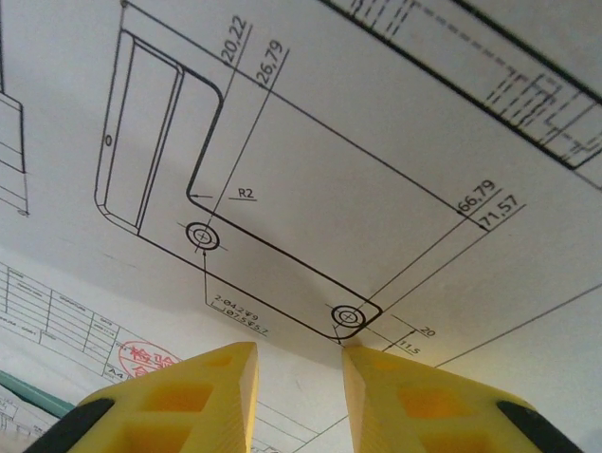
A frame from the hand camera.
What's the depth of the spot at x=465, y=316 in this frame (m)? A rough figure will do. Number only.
0.07

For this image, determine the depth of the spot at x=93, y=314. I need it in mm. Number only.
110

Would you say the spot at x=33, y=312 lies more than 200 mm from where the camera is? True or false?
False.

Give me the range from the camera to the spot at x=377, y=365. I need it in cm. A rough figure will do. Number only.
8

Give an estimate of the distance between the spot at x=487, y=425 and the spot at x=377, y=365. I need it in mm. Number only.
24

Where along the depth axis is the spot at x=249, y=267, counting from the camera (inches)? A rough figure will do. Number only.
3

